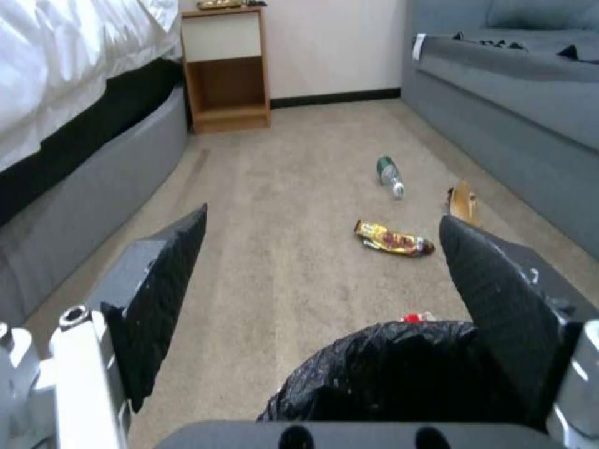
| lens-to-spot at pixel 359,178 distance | 1111 millimeters |
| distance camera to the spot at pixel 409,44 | 1712 millimeters |
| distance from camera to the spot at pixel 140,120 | 1099 millimeters |
